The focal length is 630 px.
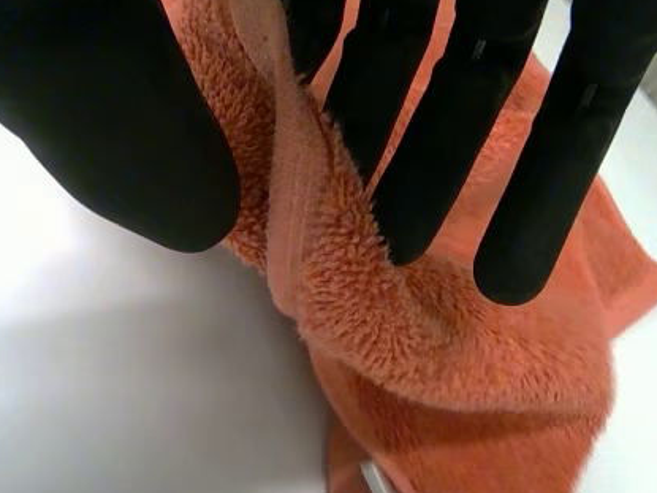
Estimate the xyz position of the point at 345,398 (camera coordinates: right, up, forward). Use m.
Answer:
(0.005, -0.046, 0.187)

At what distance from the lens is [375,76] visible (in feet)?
0.465

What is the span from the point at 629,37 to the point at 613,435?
0.214 m

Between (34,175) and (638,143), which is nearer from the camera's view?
(34,175)

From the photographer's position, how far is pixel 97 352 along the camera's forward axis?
174 mm

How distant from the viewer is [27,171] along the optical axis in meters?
0.196

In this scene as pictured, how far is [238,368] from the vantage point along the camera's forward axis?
19.2cm

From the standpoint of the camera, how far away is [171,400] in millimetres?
176

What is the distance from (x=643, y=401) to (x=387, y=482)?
0.598 ft

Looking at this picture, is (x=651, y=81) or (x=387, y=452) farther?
(x=651, y=81)

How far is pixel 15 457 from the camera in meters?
0.150

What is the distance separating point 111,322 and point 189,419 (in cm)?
3.6

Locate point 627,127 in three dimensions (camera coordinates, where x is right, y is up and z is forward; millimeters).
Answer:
(258, 102, 547)

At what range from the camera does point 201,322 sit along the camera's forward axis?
0.194 m

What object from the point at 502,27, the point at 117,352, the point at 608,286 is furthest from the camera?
the point at 608,286

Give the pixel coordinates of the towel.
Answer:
(448, 336)

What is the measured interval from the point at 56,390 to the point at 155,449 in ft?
0.101

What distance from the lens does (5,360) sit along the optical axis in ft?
0.530
